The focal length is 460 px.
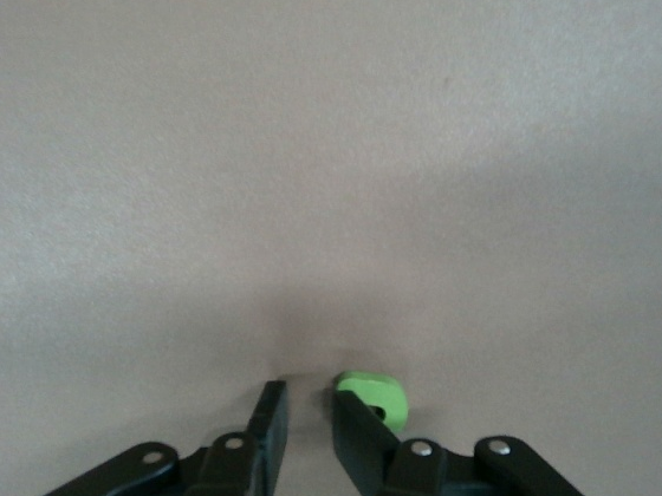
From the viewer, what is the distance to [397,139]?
15.2 centimetres

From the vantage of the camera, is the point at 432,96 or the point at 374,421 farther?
the point at 432,96

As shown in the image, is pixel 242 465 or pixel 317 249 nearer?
pixel 242 465

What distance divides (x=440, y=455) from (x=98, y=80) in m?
0.15

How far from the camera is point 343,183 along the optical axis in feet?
0.50

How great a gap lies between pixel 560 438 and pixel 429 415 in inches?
1.86

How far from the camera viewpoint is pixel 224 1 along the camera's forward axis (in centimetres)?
15.0

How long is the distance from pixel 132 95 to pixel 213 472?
120mm

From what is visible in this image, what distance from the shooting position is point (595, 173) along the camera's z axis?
0.15 m

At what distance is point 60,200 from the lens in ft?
0.51

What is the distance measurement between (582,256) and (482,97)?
6.3 cm

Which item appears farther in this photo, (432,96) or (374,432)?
(432,96)

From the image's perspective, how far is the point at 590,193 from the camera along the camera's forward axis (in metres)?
0.15

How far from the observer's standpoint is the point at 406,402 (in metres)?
0.15

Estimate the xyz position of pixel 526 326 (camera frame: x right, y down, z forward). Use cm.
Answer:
(6.7, 2.7, 15.5)

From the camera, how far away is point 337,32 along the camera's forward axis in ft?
0.49

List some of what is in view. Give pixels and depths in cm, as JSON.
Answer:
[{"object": "small green letter", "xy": [376, 397], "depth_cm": 15.3}]

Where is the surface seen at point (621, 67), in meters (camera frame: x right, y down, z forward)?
(0.096, -0.060, 0.148)
